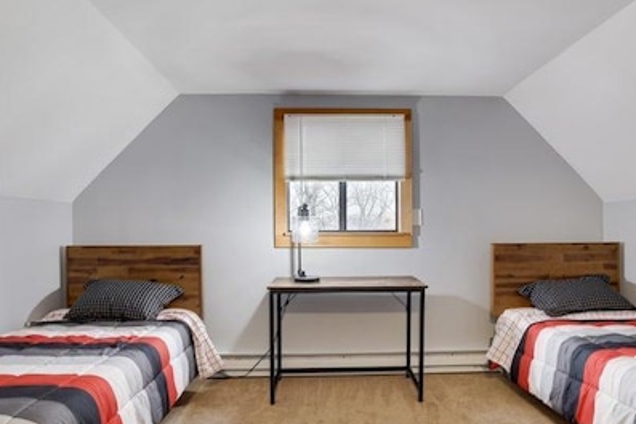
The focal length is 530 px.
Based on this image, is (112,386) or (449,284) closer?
(112,386)

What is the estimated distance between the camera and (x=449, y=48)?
10.4 ft

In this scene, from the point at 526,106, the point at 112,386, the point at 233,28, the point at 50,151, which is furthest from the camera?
the point at 526,106

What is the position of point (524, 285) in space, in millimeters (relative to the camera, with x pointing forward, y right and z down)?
(4026, 1600, 572)

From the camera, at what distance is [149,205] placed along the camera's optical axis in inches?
163

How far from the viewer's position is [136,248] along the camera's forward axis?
4.07 meters

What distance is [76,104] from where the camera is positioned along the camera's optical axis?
3.26 m

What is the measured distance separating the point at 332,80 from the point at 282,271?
146 centimetres

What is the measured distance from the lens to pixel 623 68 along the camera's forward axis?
2.91 m

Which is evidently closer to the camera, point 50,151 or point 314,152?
point 50,151

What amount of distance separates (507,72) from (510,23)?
0.87 meters

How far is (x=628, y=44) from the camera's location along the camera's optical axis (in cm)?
274

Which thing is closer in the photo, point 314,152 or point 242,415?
point 242,415

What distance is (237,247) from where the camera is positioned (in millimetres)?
4126

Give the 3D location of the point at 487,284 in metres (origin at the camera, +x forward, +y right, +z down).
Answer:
(4.11, 1.34, 0.57)

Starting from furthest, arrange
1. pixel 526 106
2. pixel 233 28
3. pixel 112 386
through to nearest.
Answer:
pixel 526 106
pixel 233 28
pixel 112 386

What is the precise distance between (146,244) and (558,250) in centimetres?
320

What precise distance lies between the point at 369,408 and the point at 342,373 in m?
0.72

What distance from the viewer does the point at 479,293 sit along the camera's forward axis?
4110 mm

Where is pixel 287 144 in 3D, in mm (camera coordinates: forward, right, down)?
(4131, -228, -511)

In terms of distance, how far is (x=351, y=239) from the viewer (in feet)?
13.6

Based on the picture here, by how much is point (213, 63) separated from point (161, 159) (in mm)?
1035

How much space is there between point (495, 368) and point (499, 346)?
318mm
